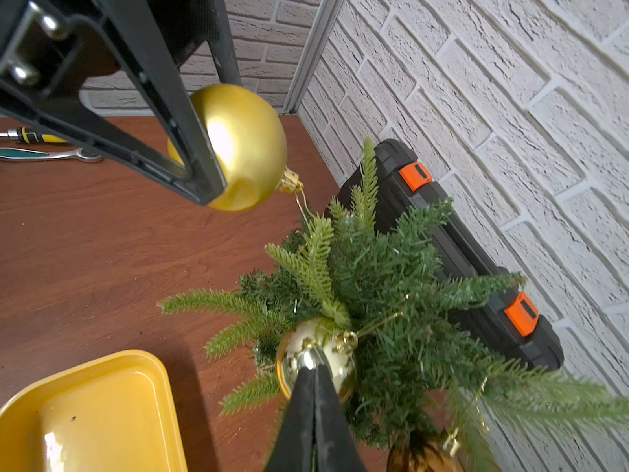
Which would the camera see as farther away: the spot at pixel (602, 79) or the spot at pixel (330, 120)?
the spot at pixel (330, 120)
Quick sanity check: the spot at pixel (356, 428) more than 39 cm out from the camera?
no
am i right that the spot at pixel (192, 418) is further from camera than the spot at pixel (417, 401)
yes
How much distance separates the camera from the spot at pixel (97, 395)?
Roughly 35.3 cm from the viewpoint.
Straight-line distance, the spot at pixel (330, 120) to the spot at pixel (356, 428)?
Around 74.1 cm.
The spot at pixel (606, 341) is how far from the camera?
About 42.3 cm.
